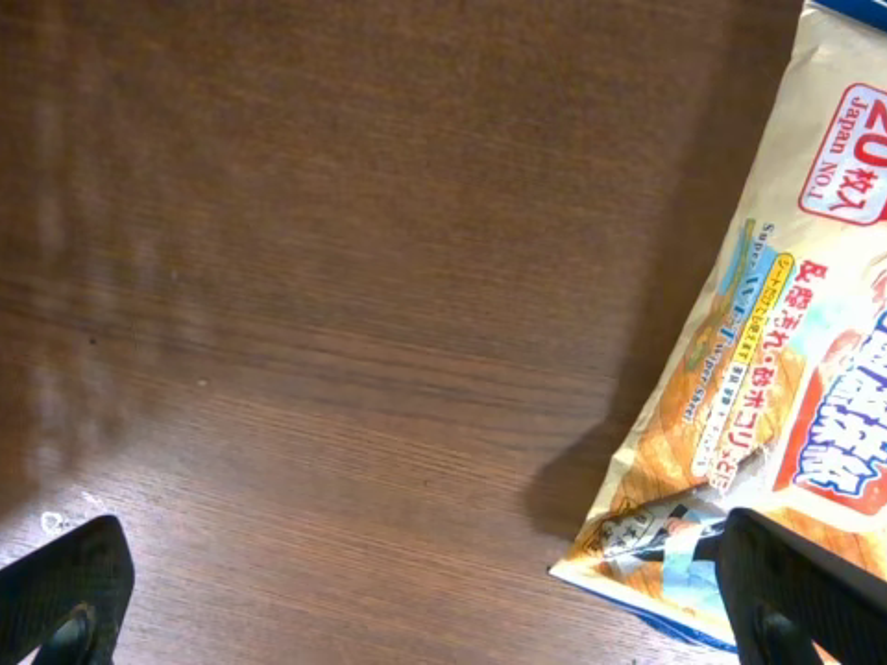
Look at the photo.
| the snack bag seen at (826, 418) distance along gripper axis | 91 millimeters |
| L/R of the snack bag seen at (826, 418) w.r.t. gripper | right |
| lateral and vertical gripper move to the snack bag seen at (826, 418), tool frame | right 130 millimeters / down 37 millimeters |
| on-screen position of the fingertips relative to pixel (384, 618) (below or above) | above |
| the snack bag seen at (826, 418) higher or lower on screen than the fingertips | higher |
